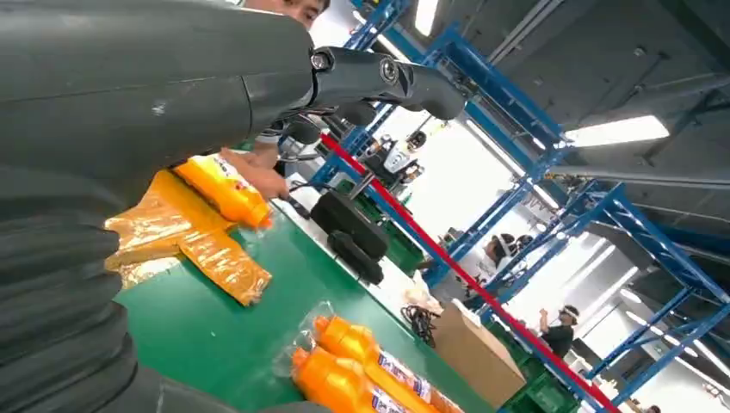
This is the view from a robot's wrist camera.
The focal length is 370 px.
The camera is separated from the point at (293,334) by 52cm.
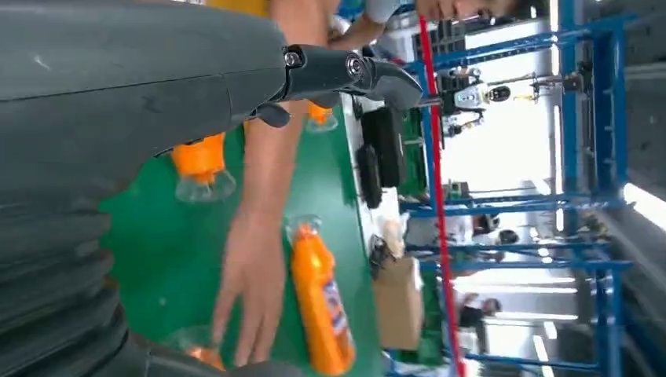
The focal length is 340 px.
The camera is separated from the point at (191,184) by 37cm.
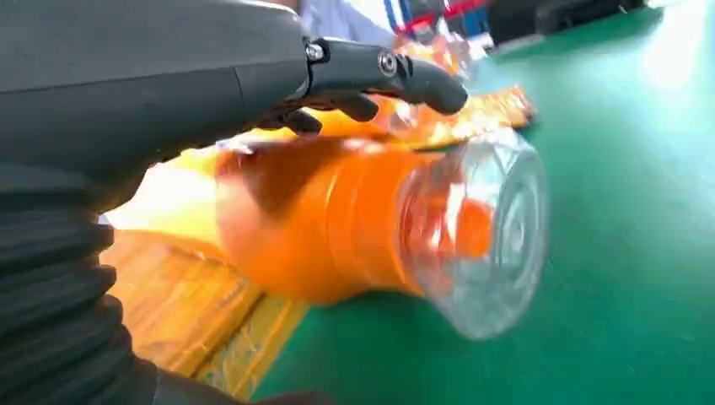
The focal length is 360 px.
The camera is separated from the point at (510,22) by 71cm.
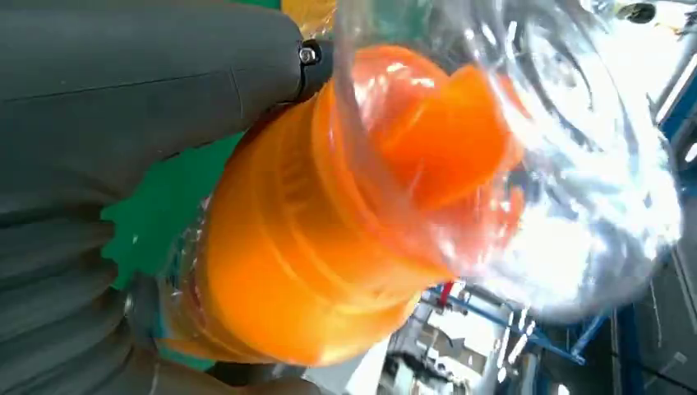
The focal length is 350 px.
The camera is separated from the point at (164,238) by 35cm.
